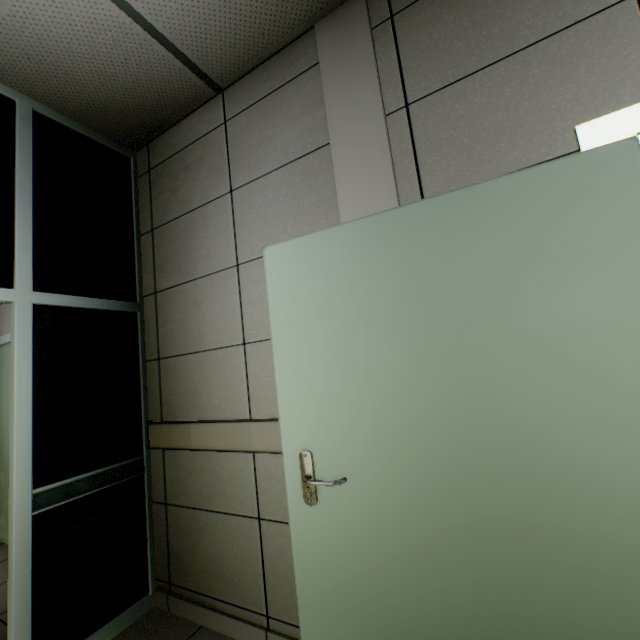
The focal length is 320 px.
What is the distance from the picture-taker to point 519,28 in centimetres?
130

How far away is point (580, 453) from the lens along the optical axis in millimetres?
1024

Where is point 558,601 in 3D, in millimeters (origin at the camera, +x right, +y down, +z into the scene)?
(760, 897, 1020)

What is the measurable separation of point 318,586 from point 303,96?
7.94 ft

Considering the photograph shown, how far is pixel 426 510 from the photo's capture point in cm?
120

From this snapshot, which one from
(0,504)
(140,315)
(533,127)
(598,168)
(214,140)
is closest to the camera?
(598,168)

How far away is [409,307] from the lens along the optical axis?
128 cm

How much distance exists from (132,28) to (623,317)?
2.55 m

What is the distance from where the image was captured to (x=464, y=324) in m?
1.19

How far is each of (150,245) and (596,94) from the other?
8.61 ft

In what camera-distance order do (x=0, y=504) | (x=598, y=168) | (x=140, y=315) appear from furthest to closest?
1. (x=0, y=504)
2. (x=140, y=315)
3. (x=598, y=168)

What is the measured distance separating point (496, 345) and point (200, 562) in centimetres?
213

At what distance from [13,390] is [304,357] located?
161 cm

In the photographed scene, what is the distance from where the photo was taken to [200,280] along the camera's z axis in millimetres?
2127

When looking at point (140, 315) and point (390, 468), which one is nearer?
point (390, 468)

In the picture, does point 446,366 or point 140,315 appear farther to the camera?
point 140,315

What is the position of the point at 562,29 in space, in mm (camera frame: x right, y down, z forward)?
(929, -1113, 1226)

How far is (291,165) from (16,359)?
6.03 feet

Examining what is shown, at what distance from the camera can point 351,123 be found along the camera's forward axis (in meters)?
1.62

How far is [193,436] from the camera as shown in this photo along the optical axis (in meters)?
2.01

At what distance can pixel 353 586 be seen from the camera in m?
1.28

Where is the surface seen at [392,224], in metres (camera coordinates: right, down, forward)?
(0.30, -0.40, 1.33)

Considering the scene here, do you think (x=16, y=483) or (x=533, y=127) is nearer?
(x=533, y=127)
